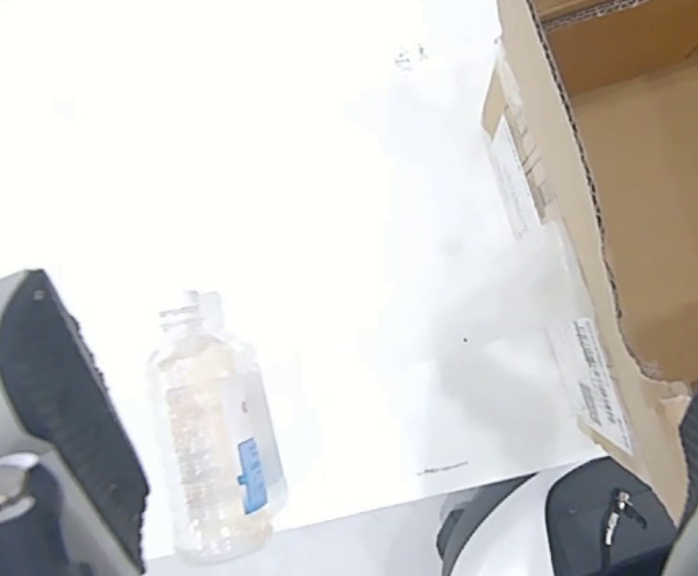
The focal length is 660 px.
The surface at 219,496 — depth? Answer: Approximately 44.4 cm.
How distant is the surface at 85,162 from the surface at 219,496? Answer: Approximately 26.6 cm.
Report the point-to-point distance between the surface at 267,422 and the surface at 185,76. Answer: Approximately 26.3 cm.
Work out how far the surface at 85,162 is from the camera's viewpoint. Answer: Approximately 50.1 cm.
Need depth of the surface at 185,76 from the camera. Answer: Approximately 49.4 cm.
